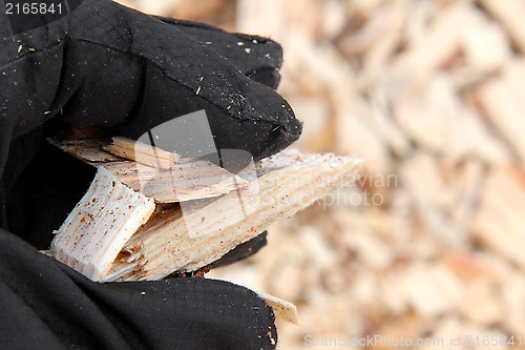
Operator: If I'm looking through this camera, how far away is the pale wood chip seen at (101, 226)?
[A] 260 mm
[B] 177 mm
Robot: [A] 260 mm
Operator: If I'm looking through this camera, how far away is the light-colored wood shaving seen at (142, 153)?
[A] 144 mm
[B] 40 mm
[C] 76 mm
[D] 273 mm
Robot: [D] 273 mm
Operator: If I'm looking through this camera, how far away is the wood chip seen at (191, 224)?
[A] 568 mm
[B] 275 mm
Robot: [B] 275 mm
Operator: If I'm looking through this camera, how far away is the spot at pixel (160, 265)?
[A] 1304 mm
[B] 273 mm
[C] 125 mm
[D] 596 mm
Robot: [B] 273 mm
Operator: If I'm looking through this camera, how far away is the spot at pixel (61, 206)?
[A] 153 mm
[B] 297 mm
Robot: [B] 297 mm
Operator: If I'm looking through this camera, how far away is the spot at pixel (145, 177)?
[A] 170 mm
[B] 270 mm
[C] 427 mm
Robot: [B] 270 mm
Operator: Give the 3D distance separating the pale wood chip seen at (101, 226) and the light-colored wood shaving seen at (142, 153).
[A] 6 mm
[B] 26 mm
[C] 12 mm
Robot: [B] 26 mm
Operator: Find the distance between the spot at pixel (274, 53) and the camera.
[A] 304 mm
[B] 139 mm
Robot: [A] 304 mm
